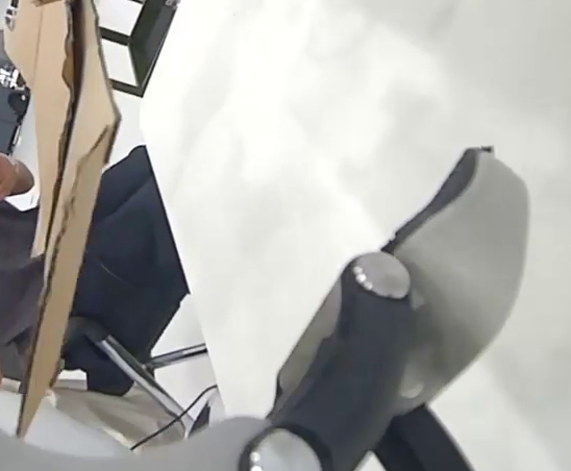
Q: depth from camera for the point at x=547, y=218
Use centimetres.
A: It's about 25.4 cm away.
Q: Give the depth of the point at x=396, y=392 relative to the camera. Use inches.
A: Estimated at 3.2 in.
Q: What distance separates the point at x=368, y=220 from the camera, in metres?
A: Estimated at 0.342 m.
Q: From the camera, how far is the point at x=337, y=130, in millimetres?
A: Somewhere near 374 mm.
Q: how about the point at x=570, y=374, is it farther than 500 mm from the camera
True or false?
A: False
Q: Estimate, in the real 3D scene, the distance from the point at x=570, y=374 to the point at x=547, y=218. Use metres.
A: The distance is about 0.063 m.
